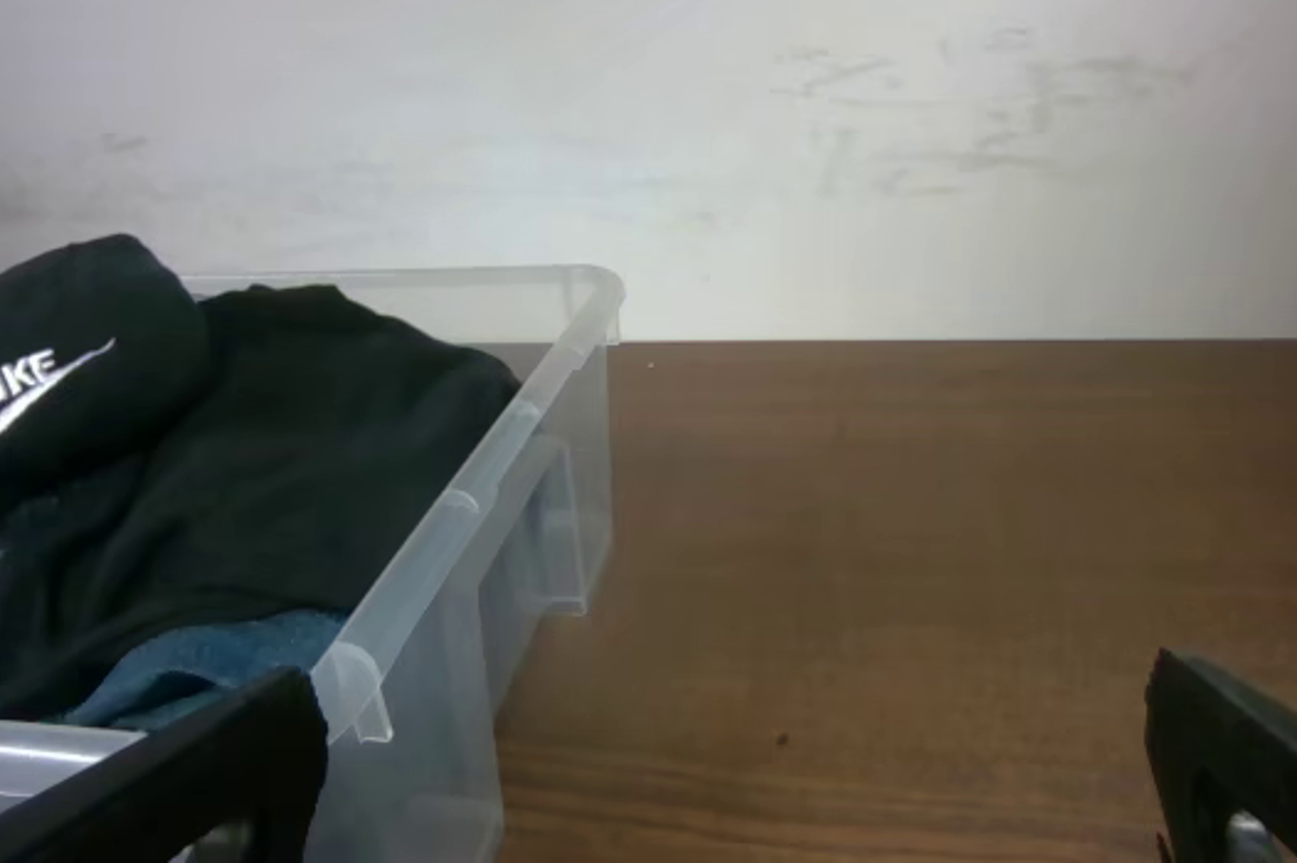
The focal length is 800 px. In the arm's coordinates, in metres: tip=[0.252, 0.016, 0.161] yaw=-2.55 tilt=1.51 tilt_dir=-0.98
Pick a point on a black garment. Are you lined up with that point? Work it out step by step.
Black garment: pixel (70, 432)
Where the gripper would land if lowered straight down: below the image
Gap right in the image: about -0.196 m
Gap up in the image: about 0.144 m
Image right, in the arm's axes = (cos(yaw), sin(yaw)) = (cos(-2.55), sin(-2.55)) = (-0.830, -0.558)
Image up, in the arm's axes = (-sin(yaw), cos(yaw)) = (0.558, -0.830)
Move = gap right * image right + gap up * image up = -0.196 * (-0.830, -0.558) + 0.144 * (0.558, -0.830) = (0.243, -0.010) m
New position = tip + move = (0.252, 0.016) + (0.243, -0.010) = (0.495, 0.006) m
Length of the move = sqrt(0.243^2 + (-0.010)^2) = 0.243 m
Lined up (within 0.02 m)? 0.243 >= 0.02, so no
